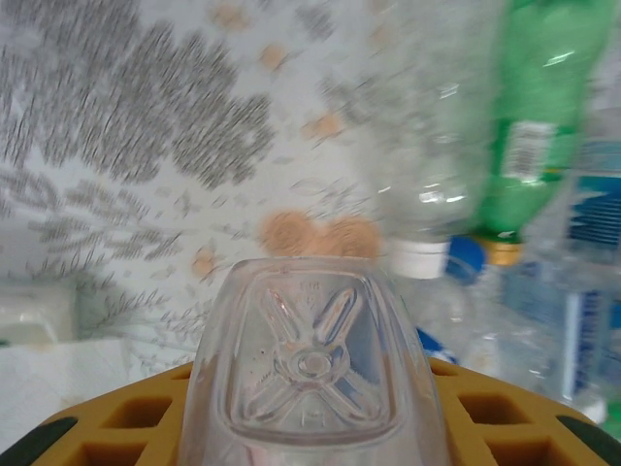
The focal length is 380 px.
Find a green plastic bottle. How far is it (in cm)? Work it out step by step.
Location: (555, 39)
Edges: (495, 111), (579, 128)
Apparent size = √((579 − 495)² + (128 − 111)²) = 86 px
True size ≈ 4.6 cm
Depth = focal length × true size / apparent size = 380 × 4.6 / 86 = 20.3 cm
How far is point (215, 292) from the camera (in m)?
0.22
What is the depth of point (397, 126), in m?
0.24
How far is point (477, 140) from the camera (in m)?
0.26
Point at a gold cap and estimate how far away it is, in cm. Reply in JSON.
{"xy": [506, 254], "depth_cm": 24.9}
